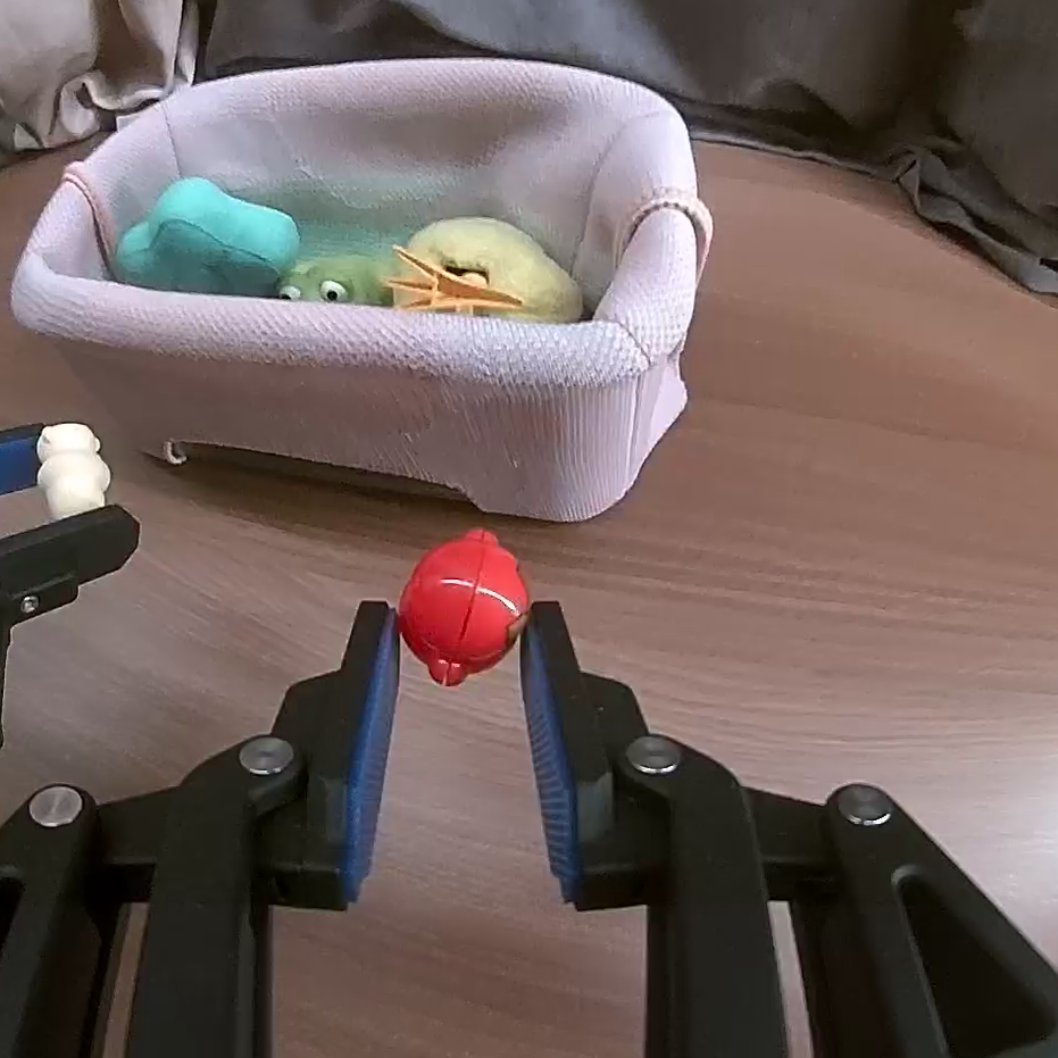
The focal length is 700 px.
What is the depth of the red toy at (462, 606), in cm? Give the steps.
Physical size ≈ 2.1 cm
Edge pixels: (432, 549), (494, 666)
Size in pixels = √((494 - 432)² + (666 - 549)²) = 132 px
Depth = focal length × physical size / size in pixels = 700 × 2.1 / 132 = 11.1 cm
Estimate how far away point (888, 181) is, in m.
0.394
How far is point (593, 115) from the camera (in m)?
0.236
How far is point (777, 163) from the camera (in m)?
0.411
